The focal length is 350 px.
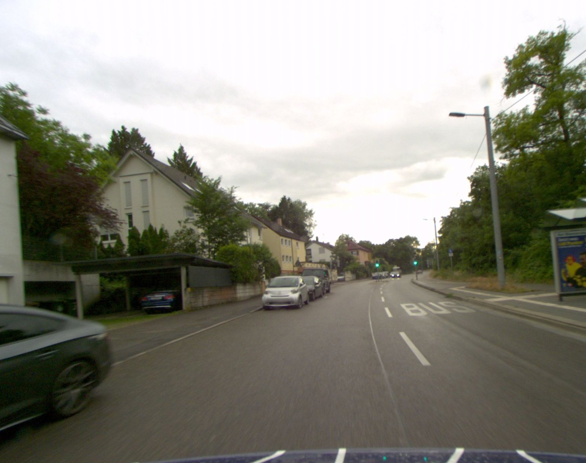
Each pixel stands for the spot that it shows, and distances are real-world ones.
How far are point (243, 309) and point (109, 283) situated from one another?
10.4 meters

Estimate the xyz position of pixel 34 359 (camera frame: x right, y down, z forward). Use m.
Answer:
(-2.66, 1.34, 3.89)

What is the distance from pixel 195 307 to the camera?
16233 millimetres

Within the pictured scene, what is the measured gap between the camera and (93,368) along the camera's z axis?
459 cm

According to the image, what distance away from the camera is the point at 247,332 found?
10.4 m

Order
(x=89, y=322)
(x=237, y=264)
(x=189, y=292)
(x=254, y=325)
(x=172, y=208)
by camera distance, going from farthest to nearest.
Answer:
(x=172, y=208)
(x=237, y=264)
(x=189, y=292)
(x=254, y=325)
(x=89, y=322)

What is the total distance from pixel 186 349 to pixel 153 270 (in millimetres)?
11063

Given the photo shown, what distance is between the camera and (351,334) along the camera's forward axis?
29.0 ft

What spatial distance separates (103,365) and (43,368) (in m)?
0.94

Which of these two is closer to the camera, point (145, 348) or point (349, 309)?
point (145, 348)

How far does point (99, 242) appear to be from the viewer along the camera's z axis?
69.4 ft

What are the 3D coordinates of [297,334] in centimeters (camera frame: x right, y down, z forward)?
(11, 282, 933)

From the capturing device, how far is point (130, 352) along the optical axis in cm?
831

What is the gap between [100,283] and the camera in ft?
70.0

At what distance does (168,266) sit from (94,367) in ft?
42.8

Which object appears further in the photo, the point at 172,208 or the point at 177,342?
the point at 172,208

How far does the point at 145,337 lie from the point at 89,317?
577 cm

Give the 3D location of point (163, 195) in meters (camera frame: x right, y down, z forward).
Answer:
(-11.07, -3.01, 32.73)

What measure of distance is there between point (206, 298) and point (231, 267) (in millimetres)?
4231

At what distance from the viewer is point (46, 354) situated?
4131 millimetres

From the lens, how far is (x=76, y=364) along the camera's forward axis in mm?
4378

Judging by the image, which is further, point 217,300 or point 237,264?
point 237,264

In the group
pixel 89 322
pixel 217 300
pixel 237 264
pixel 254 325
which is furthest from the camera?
pixel 237 264
